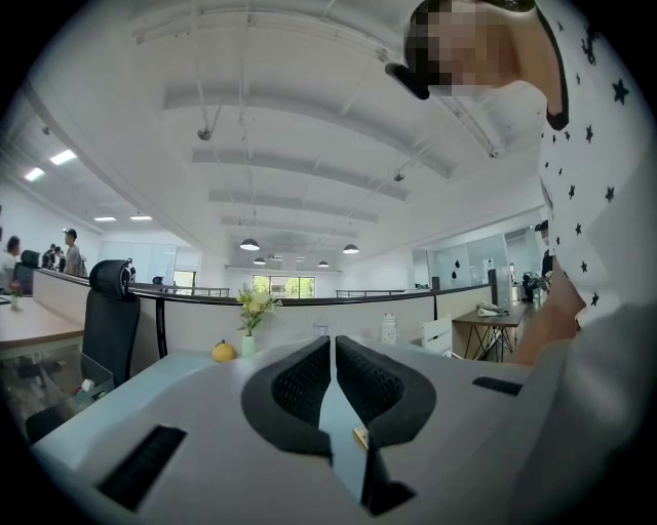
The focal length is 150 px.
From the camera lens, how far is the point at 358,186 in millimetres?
3612

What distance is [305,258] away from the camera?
6.429m

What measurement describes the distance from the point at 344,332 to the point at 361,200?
13.842 ft

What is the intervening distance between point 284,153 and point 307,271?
442.0cm

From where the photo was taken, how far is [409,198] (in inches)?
159.86

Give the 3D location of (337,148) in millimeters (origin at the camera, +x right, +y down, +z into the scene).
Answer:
(152, -2244, 2677)

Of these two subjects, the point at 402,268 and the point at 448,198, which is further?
the point at 402,268

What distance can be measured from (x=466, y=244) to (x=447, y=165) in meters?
2.634

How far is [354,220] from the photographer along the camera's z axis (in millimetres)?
5225

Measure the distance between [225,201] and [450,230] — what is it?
5902 millimetres

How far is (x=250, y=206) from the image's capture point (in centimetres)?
421.6

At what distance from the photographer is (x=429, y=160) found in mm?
2582

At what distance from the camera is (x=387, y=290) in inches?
189.14

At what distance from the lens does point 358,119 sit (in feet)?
6.481

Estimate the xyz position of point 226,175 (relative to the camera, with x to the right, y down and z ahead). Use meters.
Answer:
(-2.513, -2.079, 3.086)

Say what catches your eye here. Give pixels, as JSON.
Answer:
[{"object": "black office chair", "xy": [108, 319]}]

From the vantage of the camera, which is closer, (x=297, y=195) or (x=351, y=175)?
(x=351, y=175)

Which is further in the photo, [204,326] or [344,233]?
[344,233]
